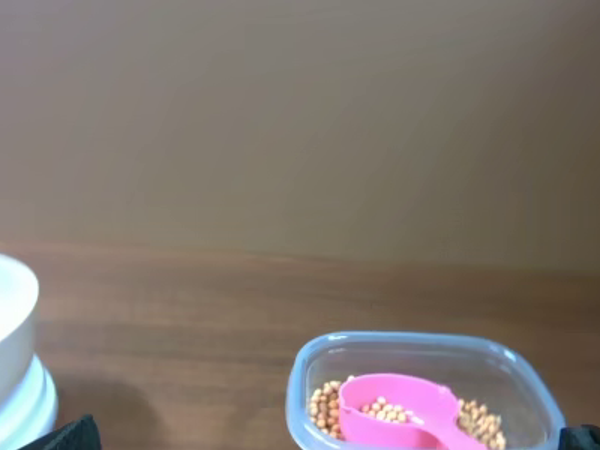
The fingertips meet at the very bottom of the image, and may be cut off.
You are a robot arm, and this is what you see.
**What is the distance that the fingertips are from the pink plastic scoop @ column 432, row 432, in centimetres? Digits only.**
18.0

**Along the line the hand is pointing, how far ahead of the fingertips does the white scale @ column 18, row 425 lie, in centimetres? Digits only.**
15.5

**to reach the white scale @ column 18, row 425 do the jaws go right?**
Nope

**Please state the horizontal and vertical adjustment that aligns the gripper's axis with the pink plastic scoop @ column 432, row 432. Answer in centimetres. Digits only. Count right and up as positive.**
(5.1, -11.6)

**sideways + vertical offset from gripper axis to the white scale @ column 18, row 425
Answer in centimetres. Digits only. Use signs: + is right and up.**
(-19.5, -13.8)

